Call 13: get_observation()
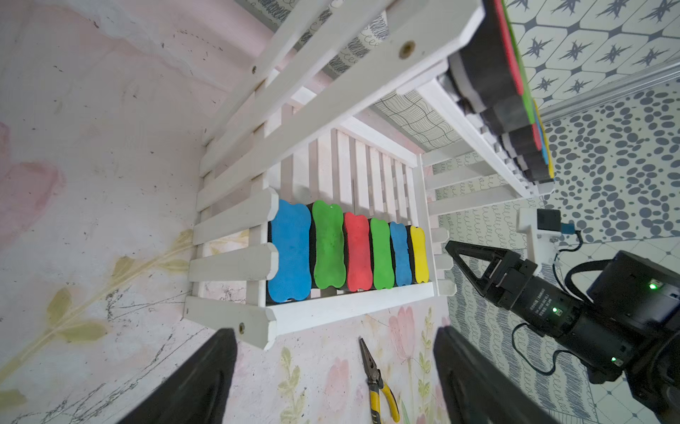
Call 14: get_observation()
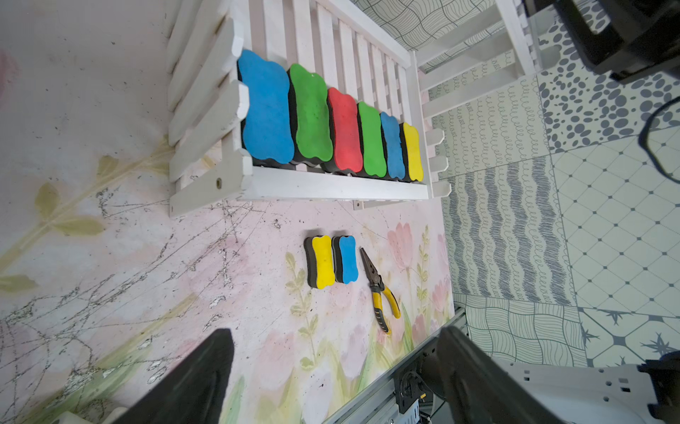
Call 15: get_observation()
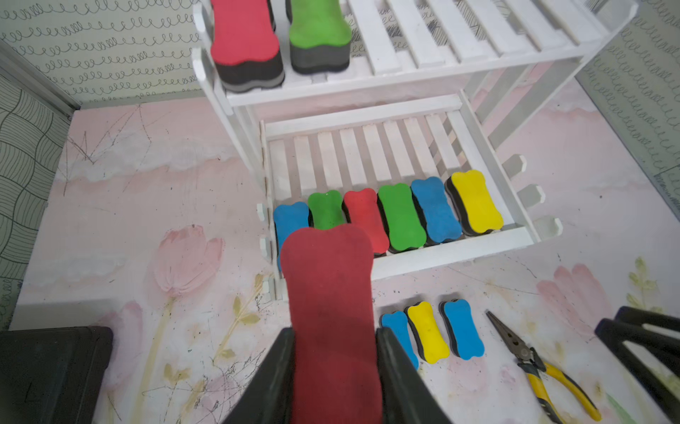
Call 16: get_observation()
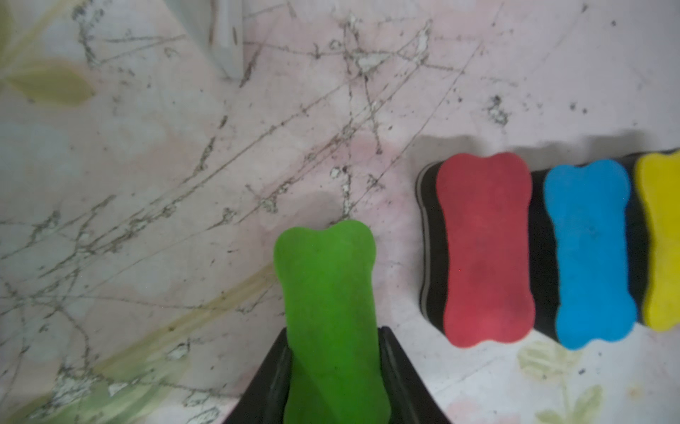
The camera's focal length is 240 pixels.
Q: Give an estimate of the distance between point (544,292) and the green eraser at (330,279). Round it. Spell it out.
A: four inches
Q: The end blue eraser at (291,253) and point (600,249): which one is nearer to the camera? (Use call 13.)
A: the end blue eraser at (291,253)
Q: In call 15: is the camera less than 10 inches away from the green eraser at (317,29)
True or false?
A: true
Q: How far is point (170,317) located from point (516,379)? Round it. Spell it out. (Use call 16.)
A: six inches
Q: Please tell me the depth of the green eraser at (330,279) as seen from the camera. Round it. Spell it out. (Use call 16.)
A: three inches
